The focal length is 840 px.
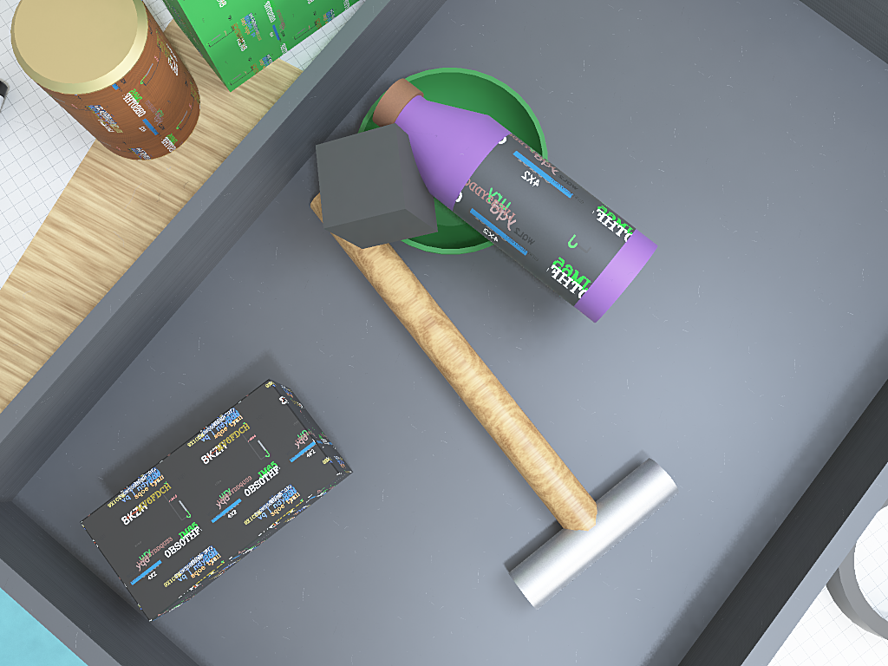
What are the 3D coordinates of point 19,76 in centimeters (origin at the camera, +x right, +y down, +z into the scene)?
(-28.5, -17.2, 56.7)

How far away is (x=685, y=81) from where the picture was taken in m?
0.563

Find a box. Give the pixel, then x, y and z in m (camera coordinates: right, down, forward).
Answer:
(215, 499), at (-0.123, 0.089, 0.454)

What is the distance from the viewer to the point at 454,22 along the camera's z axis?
0.568 meters

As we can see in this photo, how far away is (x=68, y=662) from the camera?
1.210 metres

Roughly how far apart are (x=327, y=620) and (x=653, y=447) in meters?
0.227

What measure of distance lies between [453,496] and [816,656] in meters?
0.242

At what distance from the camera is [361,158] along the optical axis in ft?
1.493

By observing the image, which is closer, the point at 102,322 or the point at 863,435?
the point at 102,322

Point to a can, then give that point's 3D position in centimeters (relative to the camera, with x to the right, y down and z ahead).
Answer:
[109,72], at (-17.8, -13.9, 44.9)

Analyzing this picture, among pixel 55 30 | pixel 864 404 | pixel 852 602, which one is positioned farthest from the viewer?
pixel 864 404

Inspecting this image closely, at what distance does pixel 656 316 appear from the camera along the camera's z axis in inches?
21.23

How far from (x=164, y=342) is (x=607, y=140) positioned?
315 millimetres

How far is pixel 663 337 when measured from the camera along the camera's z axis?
537 mm

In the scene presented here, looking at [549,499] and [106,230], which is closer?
[549,499]

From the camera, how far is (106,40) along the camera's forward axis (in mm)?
451

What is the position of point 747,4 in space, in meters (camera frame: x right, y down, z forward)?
(0.205, -0.222, 0.571)

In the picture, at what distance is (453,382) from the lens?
51.3 centimetres

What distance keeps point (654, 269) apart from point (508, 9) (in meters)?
0.201
